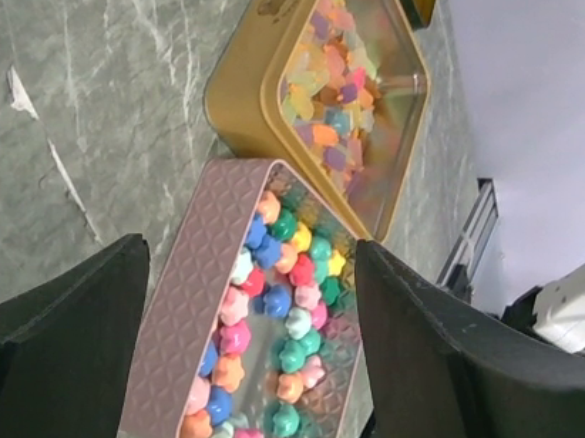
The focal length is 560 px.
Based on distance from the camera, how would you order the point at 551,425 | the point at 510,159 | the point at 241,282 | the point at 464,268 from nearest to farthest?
the point at 551,425 → the point at 241,282 → the point at 464,268 → the point at 510,159

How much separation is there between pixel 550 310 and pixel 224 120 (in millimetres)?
431

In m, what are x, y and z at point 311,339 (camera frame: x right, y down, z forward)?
(0.014, 0.091, 0.432)

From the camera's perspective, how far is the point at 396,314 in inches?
4.18

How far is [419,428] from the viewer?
0.090 m

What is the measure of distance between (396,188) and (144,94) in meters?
0.236

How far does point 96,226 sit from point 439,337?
23.6cm

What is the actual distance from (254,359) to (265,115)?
175 mm

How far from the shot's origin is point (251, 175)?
326mm

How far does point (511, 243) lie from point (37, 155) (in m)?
0.855

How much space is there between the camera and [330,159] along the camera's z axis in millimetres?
446

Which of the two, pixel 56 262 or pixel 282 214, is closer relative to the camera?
pixel 56 262

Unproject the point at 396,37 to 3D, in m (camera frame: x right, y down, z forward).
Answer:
(0.091, -0.159, 0.482)

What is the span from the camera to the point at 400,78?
51.5cm

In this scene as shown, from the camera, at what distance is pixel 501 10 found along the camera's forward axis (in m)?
0.733

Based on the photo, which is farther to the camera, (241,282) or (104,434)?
(241,282)

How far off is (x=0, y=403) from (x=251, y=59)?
0.974ft

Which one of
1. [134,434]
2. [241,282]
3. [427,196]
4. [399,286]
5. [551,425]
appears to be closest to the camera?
[551,425]

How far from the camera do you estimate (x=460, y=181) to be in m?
0.774

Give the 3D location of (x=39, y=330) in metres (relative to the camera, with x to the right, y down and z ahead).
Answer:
(-0.038, 0.017, 0.083)

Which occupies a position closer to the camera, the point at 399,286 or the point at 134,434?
the point at 399,286

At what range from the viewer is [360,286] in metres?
0.146

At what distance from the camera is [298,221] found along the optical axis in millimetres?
419
